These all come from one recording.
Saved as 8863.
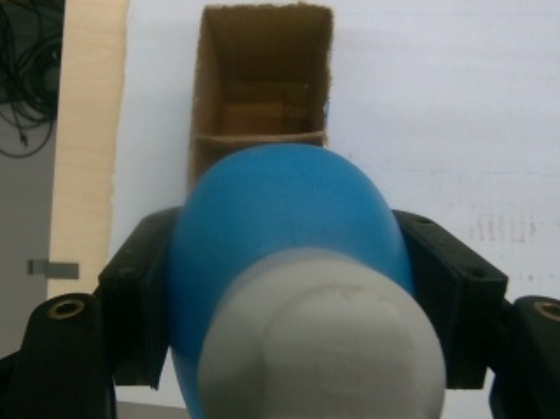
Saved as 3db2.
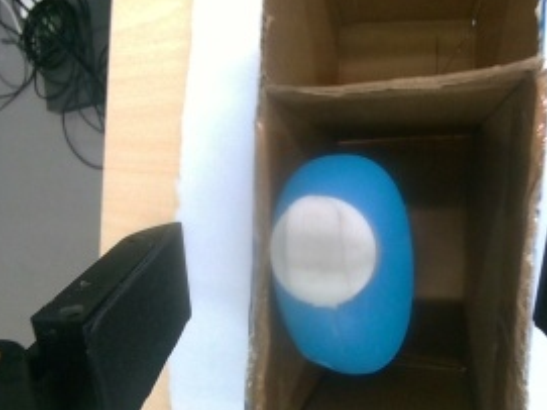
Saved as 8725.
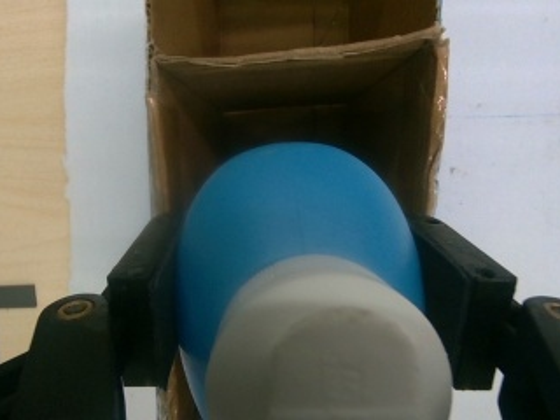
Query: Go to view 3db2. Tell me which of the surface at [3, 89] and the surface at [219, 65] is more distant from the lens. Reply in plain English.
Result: Looks like the surface at [3, 89].
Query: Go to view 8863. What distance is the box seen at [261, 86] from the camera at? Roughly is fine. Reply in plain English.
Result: Roughly 41 cm.
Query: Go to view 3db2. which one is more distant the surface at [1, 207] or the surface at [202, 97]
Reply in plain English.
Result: It would be the surface at [1, 207].
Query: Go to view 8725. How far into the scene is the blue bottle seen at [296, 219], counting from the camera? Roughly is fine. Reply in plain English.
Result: Roughly 8 cm.
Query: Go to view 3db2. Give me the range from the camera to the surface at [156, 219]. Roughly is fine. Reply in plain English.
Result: About 39 cm from the camera.
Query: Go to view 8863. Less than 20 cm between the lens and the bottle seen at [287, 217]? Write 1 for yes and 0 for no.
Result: 1
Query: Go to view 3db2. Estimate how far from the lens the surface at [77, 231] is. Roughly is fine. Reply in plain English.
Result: About 124 cm from the camera.
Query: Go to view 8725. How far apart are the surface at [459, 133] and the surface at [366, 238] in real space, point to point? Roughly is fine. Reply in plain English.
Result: About 22 cm, straight-line.
